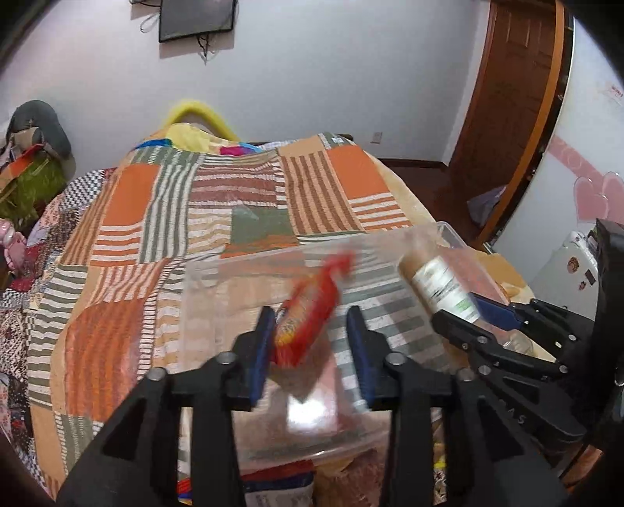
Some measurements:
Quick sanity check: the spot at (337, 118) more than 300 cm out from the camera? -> no
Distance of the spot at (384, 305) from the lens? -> 24 cm
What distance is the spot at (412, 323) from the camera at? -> 22 cm
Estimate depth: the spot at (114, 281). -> 31 cm
